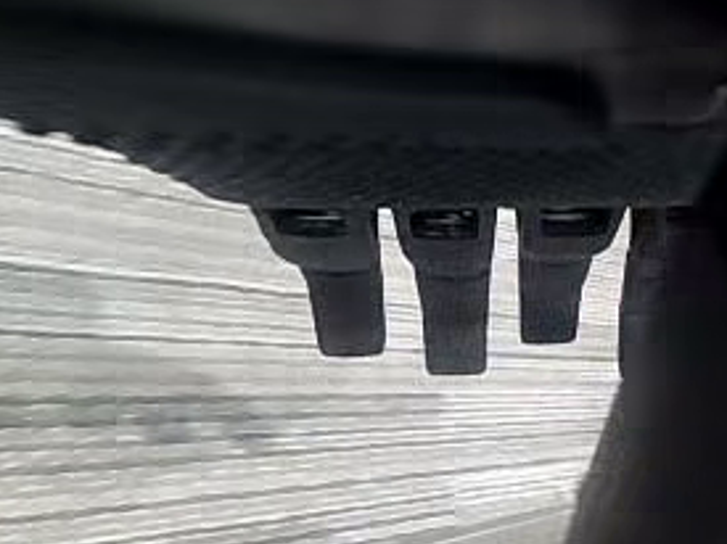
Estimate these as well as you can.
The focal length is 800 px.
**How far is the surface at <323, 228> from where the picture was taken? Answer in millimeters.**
125 mm

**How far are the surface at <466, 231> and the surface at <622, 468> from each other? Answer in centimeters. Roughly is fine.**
6 cm

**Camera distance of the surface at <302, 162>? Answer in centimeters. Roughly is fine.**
8 cm

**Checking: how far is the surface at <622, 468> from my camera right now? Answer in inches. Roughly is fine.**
3 in

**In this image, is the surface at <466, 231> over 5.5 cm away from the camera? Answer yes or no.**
Yes

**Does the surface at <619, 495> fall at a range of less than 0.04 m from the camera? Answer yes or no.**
No

